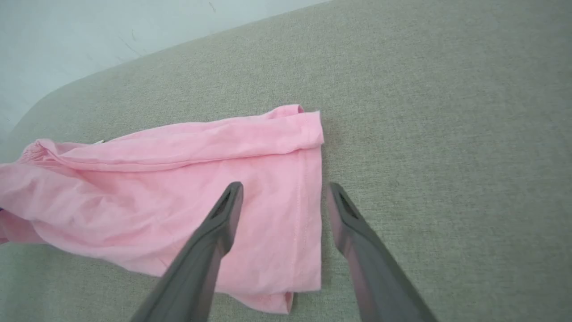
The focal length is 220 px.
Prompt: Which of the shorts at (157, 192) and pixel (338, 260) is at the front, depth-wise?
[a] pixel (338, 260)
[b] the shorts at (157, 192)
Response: [a] pixel (338, 260)

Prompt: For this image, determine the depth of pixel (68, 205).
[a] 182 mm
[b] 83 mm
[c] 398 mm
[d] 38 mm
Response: [a] 182 mm

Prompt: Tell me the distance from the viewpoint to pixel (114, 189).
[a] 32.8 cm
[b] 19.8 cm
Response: [b] 19.8 cm

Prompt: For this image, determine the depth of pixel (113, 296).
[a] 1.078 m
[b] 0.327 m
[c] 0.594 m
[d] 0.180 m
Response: [d] 0.180 m

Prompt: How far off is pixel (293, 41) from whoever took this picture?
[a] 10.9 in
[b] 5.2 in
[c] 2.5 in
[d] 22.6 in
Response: [a] 10.9 in

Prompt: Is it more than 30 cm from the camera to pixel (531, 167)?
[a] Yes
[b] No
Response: [b] No

